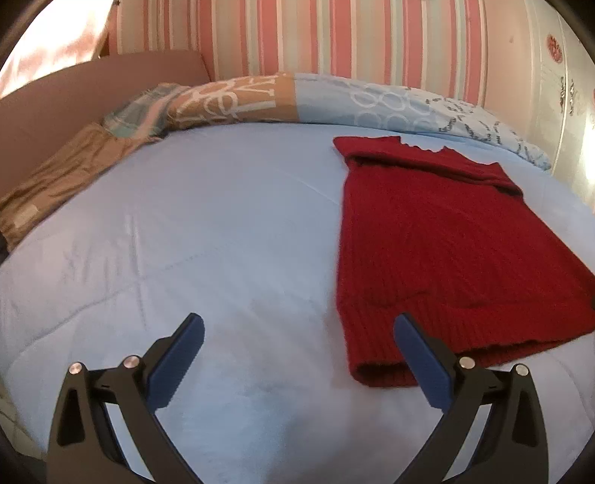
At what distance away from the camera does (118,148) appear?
0.595 metres

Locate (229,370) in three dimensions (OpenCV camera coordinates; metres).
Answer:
(-0.045, 0.084, 0.132)

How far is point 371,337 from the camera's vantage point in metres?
0.129

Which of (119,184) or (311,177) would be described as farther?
(119,184)

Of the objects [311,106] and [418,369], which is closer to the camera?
[418,369]

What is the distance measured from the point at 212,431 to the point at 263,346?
0.070m

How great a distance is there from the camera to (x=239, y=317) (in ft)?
0.541

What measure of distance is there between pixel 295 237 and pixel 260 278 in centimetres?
6.2

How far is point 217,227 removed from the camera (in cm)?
25.6

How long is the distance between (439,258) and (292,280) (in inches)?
5.49

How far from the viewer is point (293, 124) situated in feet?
2.304

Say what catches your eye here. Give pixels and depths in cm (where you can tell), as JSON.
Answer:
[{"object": "red knitted sweater", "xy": [440, 243], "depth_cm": 20.7}, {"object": "brown headboard", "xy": [90, 88]}, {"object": "light blue quilt", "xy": [203, 223], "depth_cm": 26.2}, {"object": "pink striped wall", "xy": [334, 36]}, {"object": "tan cloth", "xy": [63, 179]}]

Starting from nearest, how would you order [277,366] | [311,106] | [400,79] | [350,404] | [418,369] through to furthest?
[418,369]
[350,404]
[277,366]
[311,106]
[400,79]

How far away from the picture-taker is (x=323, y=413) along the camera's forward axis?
11.0cm

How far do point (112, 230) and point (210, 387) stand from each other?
0.917 ft

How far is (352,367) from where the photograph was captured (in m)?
0.118

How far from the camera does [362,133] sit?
614mm

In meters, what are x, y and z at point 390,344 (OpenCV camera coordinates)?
(0.057, 0.062, 0.123)
